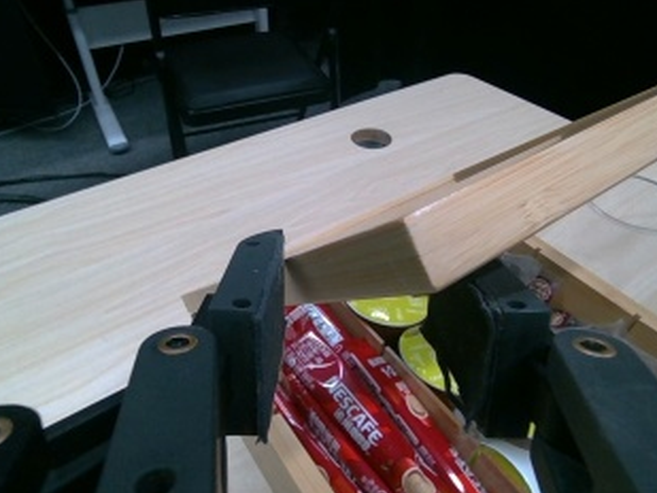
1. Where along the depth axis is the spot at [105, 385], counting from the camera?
312 millimetres
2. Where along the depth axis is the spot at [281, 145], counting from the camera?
551 millimetres
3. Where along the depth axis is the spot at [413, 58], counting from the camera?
1728 millimetres
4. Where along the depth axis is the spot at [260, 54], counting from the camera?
1310 millimetres
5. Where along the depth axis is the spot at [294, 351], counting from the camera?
246 millimetres
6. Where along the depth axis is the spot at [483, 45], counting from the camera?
1381 millimetres
